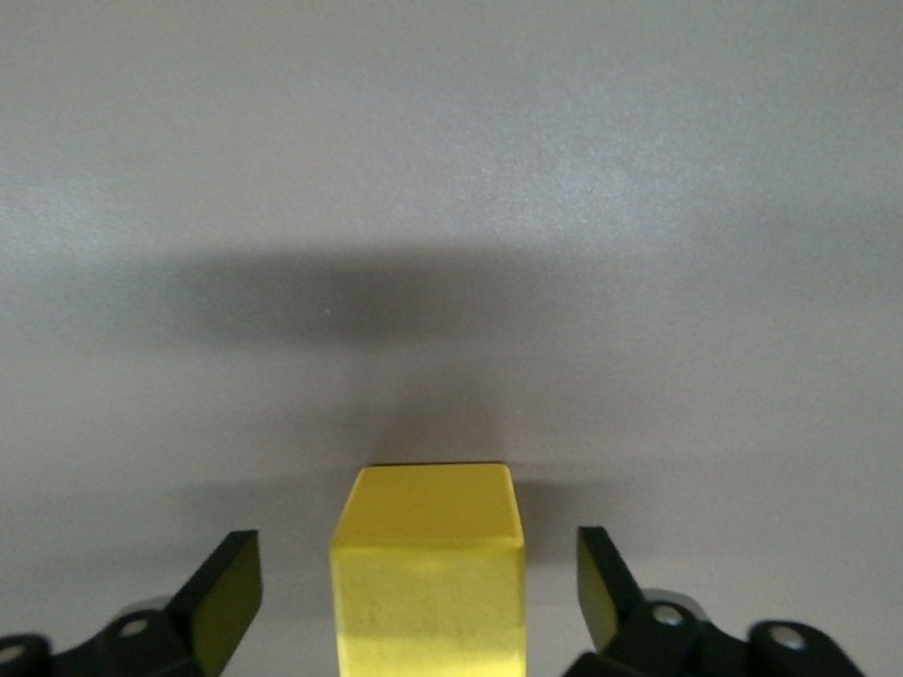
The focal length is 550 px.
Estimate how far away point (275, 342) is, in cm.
17.5
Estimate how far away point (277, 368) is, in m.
0.176
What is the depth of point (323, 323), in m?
0.174
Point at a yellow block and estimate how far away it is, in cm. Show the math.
Pixel: (428, 542)
Edge pixels: (332, 572), (524, 569)
Size in the image = √((524 − 332)² + (572 − 569)²) = 192 px
True size ≈ 4.9 cm
Distance = focal length × true size / size in the image = 550 × 4.9 / 192 = 14.0 cm
